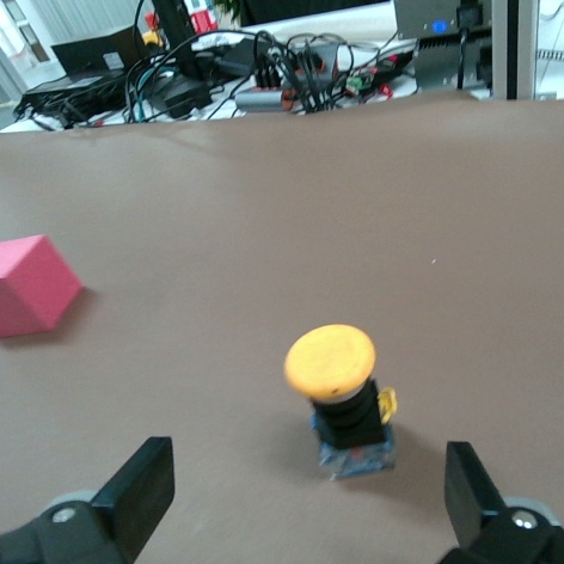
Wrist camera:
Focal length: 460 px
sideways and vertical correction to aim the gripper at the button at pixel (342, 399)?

0.5 in right and 0.6 in up, roughly.

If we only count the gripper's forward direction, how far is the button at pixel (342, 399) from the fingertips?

1.1 in along the approach axis.

